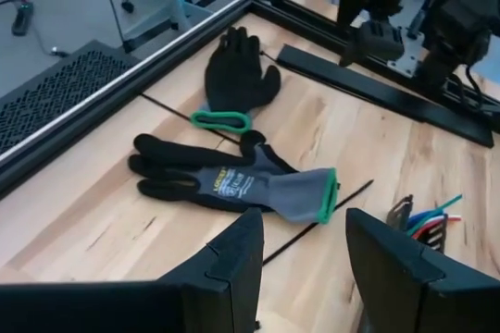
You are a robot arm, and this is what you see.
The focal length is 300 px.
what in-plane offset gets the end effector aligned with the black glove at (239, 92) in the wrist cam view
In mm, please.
Left by 69 millimeters / up by 13 millimeters.
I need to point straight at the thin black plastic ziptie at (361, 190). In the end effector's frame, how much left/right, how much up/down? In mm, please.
Right by 96 millimeters / down by 105 millimeters.
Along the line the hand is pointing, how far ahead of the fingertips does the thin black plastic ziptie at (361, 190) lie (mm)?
About 266 millimeters.
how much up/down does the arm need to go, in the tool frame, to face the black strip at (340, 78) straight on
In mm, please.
Up by 28 millimeters.
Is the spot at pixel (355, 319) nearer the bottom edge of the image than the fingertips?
Yes.
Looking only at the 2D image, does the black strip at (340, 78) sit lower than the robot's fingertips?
No.
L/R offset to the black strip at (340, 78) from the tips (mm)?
Right by 91 millimeters.
